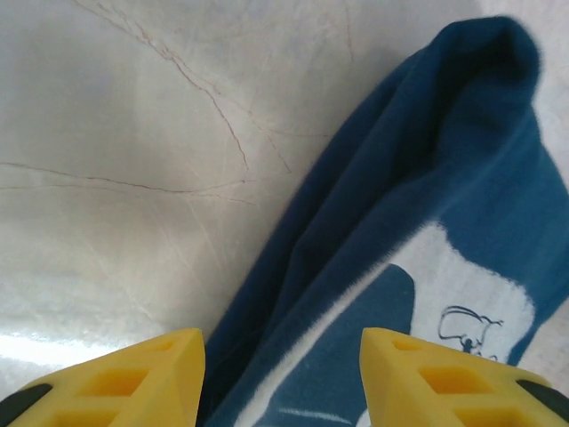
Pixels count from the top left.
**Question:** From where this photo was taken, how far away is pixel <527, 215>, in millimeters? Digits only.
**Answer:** 159

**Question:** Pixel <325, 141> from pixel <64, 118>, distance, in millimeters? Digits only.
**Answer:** 85

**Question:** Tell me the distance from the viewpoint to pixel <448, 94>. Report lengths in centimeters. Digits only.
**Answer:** 10.6

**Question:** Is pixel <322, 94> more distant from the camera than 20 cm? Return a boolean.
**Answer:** False

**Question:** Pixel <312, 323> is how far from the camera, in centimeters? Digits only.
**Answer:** 10.3

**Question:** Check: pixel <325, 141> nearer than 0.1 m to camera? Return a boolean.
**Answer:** False

